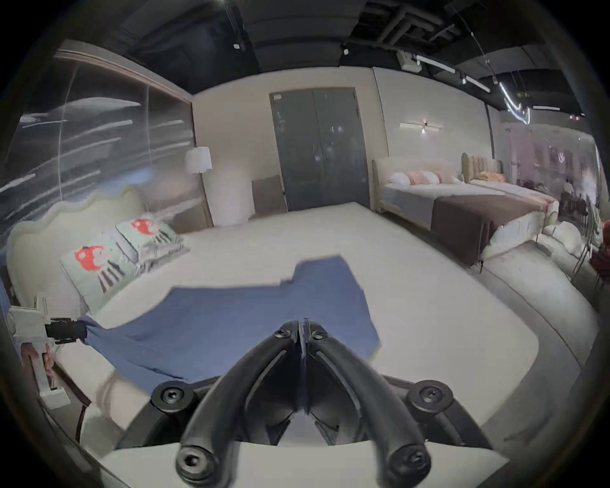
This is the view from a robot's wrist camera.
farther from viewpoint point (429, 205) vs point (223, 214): point (223, 214)
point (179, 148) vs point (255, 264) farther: point (179, 148)
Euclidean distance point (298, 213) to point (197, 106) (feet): 9.8
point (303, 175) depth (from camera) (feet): 9.2
